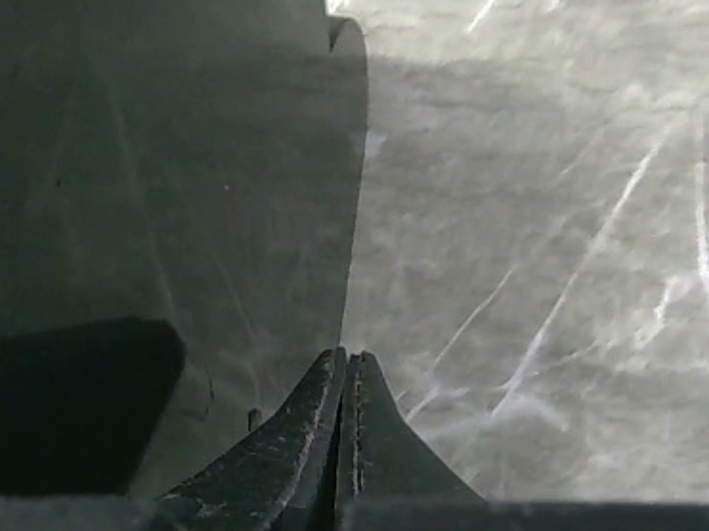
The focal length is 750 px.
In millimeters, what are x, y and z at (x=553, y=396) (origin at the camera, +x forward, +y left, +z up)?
(238, -63, -42)

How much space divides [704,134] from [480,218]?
0.073m

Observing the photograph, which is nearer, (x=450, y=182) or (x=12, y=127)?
(x=12, y=127)

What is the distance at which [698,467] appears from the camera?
9.09 inches

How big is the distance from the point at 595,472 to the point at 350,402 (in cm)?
15.3

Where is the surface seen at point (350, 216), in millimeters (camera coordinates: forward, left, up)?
(244, 1, 16)

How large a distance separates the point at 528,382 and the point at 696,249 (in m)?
0.067

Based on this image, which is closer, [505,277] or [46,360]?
[46,360]

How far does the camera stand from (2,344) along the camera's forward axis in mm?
93

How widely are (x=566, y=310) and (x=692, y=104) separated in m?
0.074

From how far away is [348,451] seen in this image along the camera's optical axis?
0.094 meters

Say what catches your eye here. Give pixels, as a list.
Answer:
- cabinet wall [130, 107]

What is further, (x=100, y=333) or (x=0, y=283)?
(x=100, y=333)

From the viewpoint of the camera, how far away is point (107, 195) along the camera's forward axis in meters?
0.114

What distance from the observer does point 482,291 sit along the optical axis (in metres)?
0.241

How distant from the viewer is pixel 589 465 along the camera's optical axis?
23.7 centimetres

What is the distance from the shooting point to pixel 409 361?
0.807 feet

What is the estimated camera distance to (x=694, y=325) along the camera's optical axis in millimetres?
230
